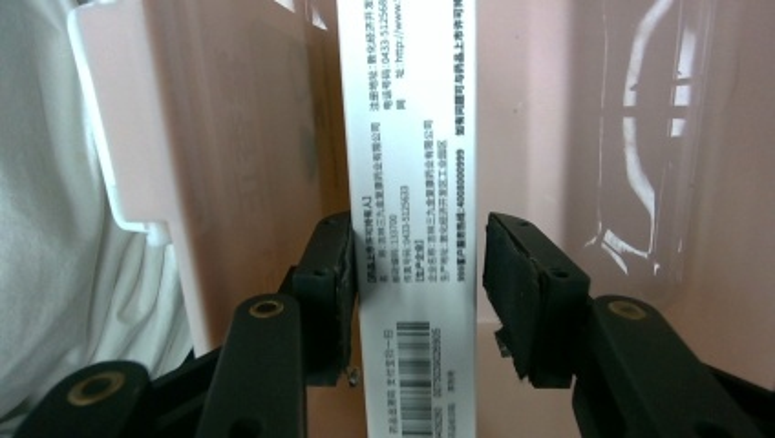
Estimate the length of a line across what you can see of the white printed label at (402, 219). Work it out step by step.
Real size ≈ 2.4 cm
Edges: (353, 219), (474, 219)
Size in pixels = 474 - 353 = 121 px
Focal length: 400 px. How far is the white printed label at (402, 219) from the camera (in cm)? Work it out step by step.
Distance from the camera = focal length × real size / size in pixels = 400 × 2.4 / 121 = 7.9 cm
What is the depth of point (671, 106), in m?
0.162
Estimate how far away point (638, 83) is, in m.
0.161
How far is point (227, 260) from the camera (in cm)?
6.9
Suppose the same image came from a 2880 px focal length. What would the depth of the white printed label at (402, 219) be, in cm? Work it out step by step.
Distance from the camera = focal length × real size / size in pixels = 2880 × 2.4 / 121 = 57.1 cm
